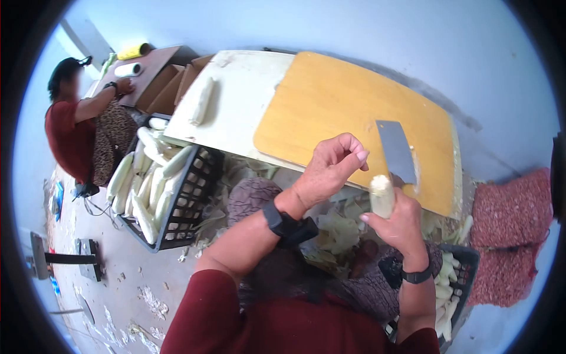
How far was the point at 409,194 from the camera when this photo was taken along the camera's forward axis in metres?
0.377

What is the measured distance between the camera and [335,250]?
1.842 ft

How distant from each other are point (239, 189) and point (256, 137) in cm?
15.5

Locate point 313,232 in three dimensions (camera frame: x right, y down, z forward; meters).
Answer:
(0.039, 0.091, 0.291)

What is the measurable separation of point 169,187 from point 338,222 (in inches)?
23.39

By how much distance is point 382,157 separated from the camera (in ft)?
1.329

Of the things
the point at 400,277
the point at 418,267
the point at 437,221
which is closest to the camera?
the point at 418,267

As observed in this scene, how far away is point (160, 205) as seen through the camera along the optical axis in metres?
0.483

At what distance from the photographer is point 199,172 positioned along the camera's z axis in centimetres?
57.0

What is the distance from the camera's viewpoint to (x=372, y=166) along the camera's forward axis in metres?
0.400

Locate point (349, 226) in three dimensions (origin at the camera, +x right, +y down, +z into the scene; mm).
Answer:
(216, 179, 621)

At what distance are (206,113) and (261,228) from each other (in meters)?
0.377

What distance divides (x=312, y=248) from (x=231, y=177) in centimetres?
42.7

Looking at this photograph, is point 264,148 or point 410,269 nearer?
point 410,269

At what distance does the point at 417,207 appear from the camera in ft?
0.787

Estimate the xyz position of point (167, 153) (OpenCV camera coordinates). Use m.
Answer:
(-0.424, -0.083, 0.522)

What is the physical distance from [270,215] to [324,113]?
0.995 feet

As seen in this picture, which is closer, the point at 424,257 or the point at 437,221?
the point at 424,257

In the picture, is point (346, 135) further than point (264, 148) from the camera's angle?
No

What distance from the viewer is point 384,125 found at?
1.411 ft

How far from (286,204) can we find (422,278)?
0.272m

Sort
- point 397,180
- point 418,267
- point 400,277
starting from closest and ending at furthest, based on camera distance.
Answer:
point 418,267 < point 400,277 < point 397,180

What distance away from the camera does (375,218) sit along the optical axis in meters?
0.269
